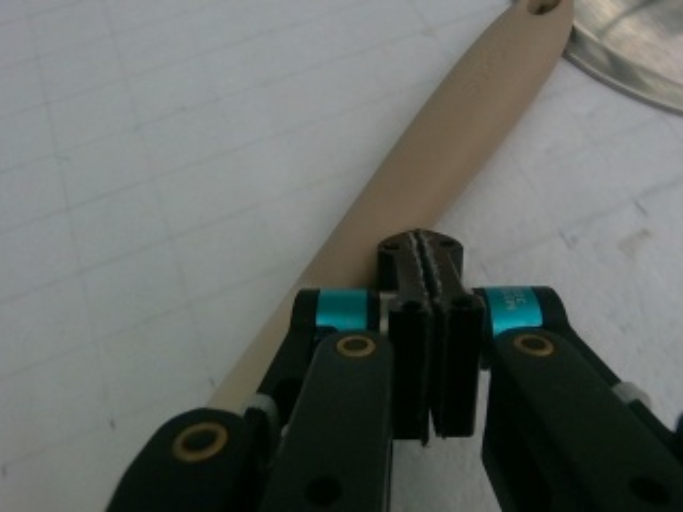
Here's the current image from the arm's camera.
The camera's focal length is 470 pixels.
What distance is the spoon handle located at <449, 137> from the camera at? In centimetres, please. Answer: ~10.5 centimetres
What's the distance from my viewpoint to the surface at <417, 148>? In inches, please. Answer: ~4.1 inches
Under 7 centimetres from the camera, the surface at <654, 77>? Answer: No
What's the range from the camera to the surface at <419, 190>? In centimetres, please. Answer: ~9.9 centimetres
